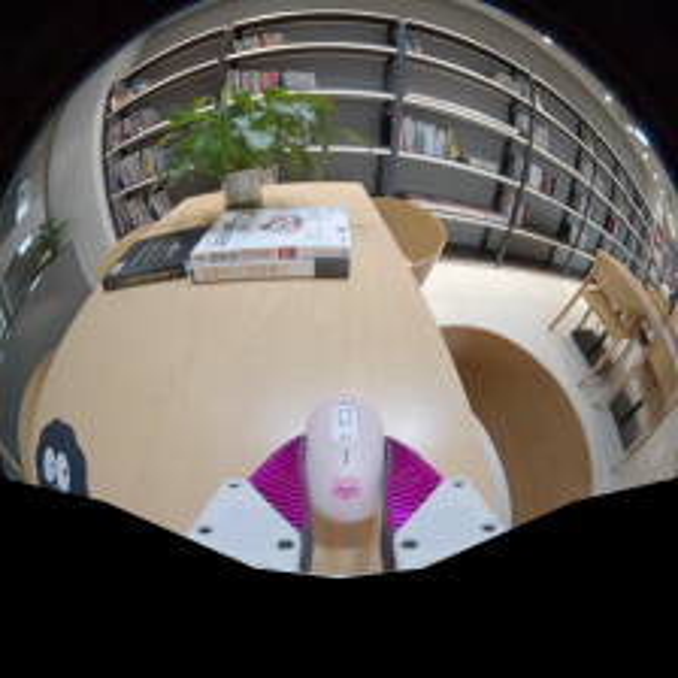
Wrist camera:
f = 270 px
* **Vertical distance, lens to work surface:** 236 millimetres
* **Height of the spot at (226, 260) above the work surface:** 36 millimetres
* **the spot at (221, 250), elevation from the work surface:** 52 millimetres
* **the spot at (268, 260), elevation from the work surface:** 32 millimetres
